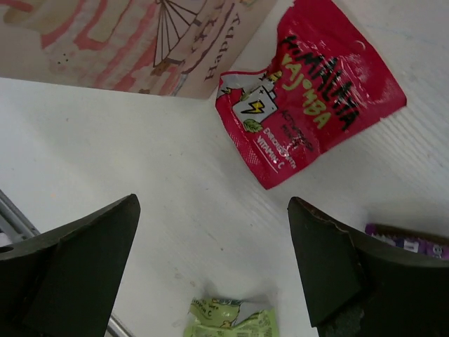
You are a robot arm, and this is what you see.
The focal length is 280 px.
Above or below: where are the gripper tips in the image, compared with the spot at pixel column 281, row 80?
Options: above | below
below
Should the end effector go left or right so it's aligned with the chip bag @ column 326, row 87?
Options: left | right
right
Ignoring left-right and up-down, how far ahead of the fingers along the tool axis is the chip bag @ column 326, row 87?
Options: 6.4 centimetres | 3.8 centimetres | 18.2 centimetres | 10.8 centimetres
6.4 centimetres
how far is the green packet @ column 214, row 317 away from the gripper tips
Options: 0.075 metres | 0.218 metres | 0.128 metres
0.128 metres
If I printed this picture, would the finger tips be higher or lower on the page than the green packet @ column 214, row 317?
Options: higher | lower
higher
